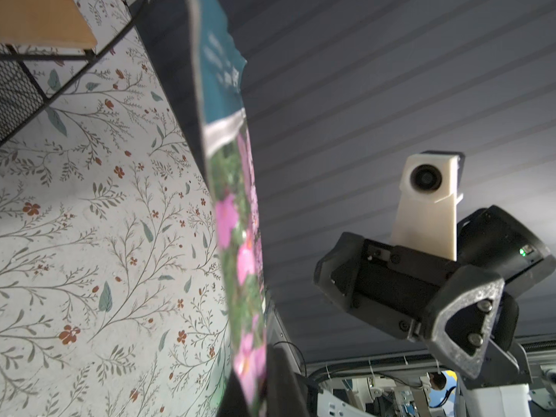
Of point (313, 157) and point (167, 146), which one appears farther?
point (313, 157)

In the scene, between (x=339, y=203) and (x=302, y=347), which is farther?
(x=302, y=347)

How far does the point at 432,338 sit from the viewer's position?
0.155m

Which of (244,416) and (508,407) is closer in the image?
(244,416)

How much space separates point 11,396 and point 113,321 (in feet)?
0.333

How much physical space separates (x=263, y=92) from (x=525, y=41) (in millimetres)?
439

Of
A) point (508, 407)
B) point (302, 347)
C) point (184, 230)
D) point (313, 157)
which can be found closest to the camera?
point (508, 407)

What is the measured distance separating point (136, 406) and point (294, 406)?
32.0 centimetres

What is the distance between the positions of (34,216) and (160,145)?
246 mm

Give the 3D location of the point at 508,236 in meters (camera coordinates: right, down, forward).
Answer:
(0.218, 0.026, 0.263)

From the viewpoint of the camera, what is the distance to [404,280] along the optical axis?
9.32 inches

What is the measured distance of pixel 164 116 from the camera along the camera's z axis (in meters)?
0.492

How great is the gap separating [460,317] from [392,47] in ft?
1.508

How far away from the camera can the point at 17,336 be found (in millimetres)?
201

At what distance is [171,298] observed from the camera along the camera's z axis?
37.6 cm

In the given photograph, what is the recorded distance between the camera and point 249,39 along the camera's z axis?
1.727ft

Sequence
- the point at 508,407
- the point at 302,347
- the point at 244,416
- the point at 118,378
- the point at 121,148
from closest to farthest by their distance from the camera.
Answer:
the point at 244,416, the point at 118,378, the point at 508,407, the point at 121,148, the point at 302,347

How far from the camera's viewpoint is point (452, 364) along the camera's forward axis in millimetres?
180

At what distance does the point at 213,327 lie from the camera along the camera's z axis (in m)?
0.447

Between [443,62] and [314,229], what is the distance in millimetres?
377

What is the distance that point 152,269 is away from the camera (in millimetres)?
359

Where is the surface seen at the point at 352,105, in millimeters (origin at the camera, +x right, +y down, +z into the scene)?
(144, -190, 529)

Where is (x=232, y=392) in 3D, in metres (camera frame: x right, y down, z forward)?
(-0.013, 0.047, 0.068)
